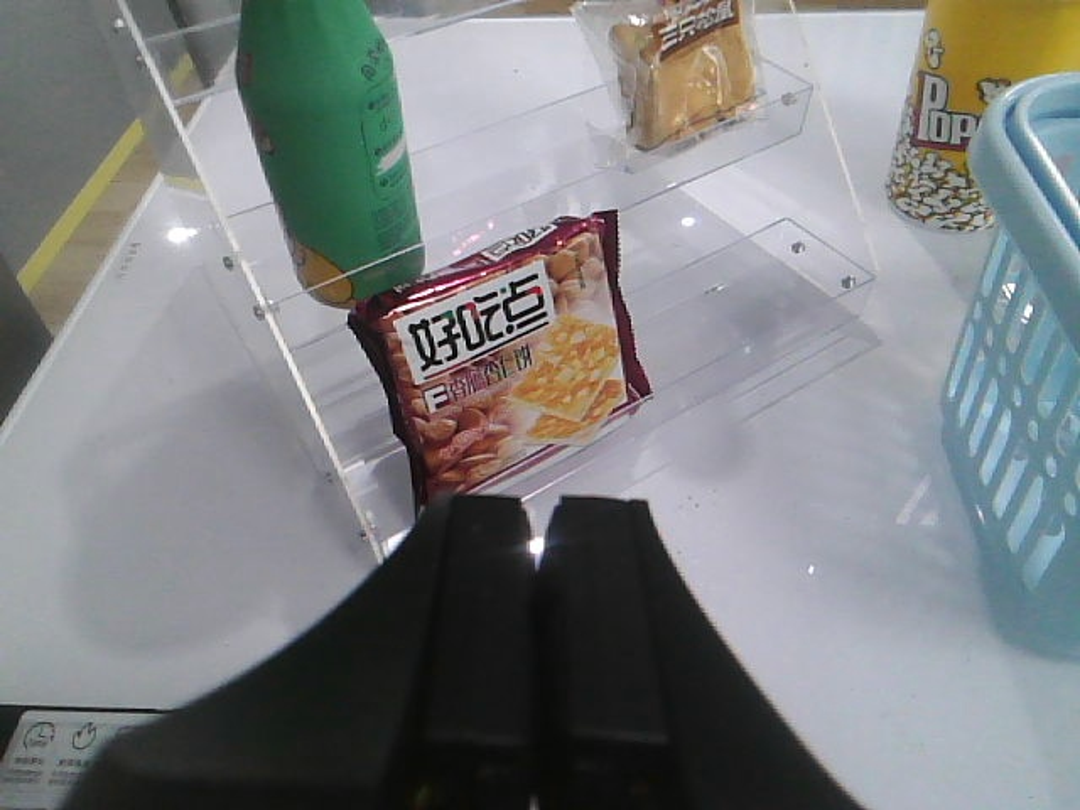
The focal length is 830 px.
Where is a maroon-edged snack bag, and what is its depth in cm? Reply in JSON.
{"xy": [503, 355], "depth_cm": 40.4}
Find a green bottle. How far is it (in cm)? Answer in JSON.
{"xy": [316, 83], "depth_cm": 33.2}
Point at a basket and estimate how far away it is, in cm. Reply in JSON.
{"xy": [1009, 400], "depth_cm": 37.9}
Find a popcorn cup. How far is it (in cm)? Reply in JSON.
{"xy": [981, 46], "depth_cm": 49.9}
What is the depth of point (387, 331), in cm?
37.2
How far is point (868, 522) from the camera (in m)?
0.435
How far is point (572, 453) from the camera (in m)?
0.467
